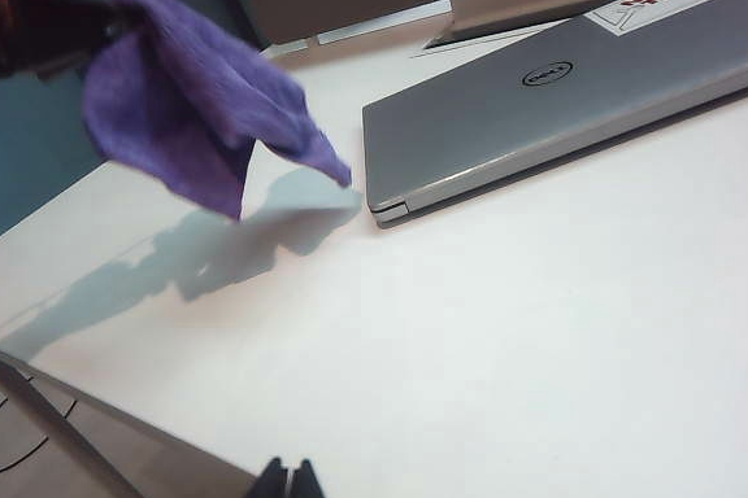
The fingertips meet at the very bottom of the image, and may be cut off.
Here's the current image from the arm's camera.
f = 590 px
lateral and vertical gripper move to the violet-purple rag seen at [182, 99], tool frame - left 11.2 cm, then down 4.0 cm
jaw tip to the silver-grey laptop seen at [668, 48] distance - 44.9 cm
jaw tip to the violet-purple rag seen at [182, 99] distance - 35.7 cm
